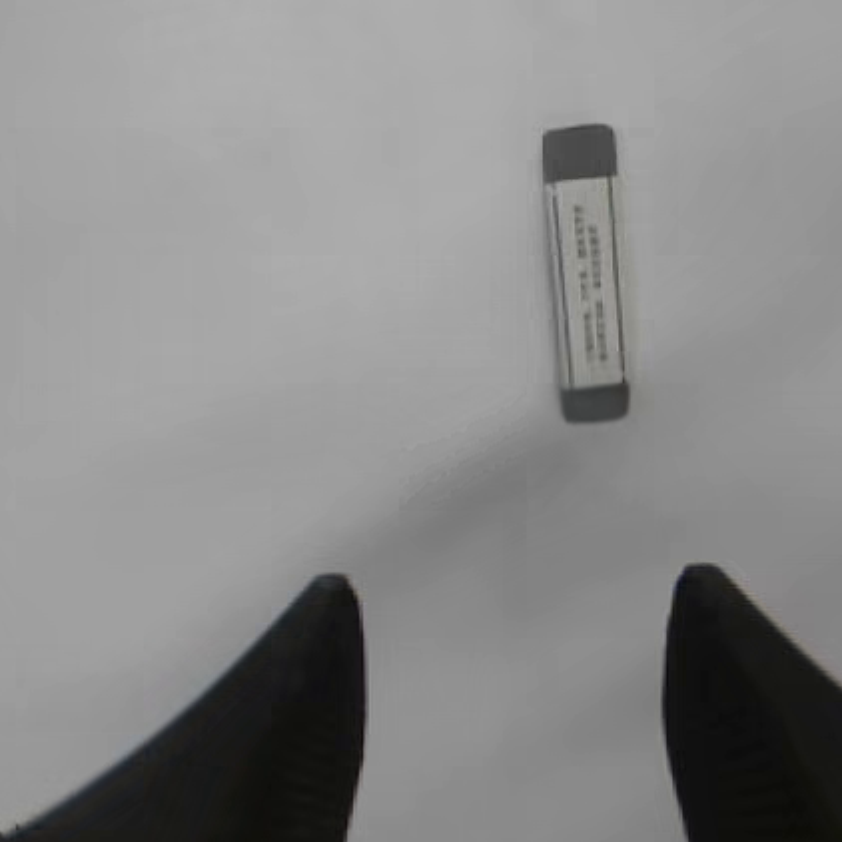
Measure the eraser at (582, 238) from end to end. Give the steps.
True size: about 6.2 cm
Edges: (577, 126), (592, 421)
Size in the image = sqrt((592 - 577)^2 + (421 - 126)^2) = 295 px
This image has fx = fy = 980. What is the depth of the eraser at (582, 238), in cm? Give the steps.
Distance from the camera = focal length * true size / size in the image = 980 * 6.2 / 295 = 20.6 cm
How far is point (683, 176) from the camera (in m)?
0.203
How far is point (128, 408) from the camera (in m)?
0.218
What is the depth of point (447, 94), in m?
0.199
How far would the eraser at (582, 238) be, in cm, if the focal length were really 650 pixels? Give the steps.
Distance from the camera = focal length * true size / size in the image = 650 * 6.2 / 295 = 13.7 cm
